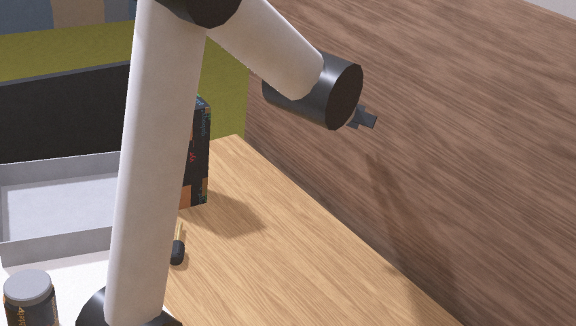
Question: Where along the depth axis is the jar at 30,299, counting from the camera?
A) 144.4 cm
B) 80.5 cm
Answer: B) 80.5 cm

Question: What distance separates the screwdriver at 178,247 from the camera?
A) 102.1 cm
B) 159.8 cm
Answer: A) 102.1 cm

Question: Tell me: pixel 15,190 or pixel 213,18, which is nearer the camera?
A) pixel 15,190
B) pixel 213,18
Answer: B) pixel 213,18

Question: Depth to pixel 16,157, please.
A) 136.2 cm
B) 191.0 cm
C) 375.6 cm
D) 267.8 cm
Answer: A) 136.2 cm

